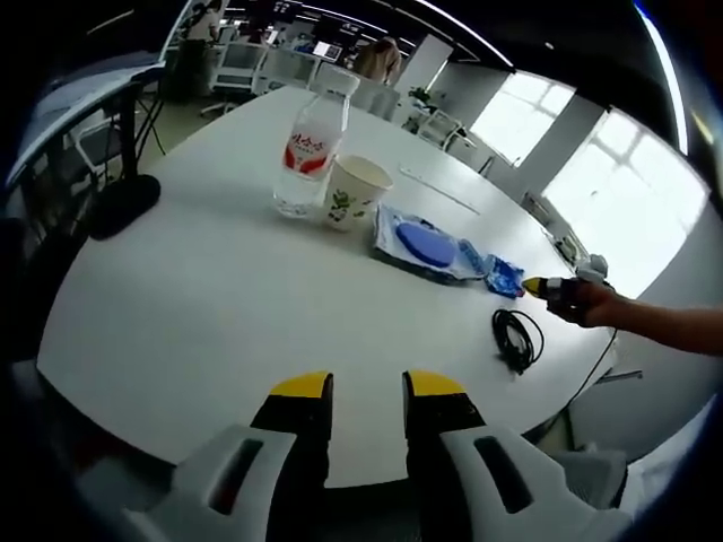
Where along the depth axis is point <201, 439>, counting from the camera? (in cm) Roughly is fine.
10
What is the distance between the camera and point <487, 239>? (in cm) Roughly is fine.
54
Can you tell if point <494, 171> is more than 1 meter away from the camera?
Yes
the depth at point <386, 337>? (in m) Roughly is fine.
0.23
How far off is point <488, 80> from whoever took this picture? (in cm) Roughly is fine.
342
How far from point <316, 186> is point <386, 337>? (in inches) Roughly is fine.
7
